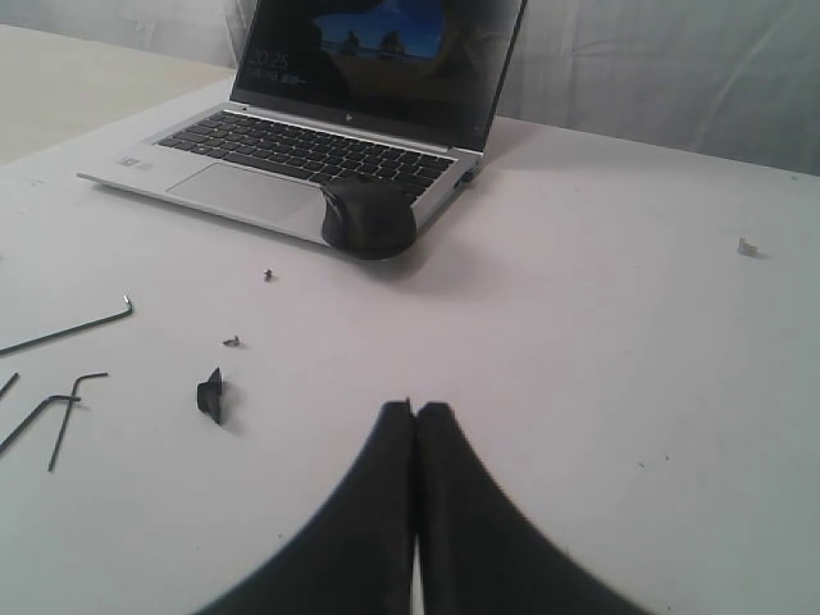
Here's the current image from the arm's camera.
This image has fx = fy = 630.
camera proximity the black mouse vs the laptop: the black mouse
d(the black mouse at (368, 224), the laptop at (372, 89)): 10 inches
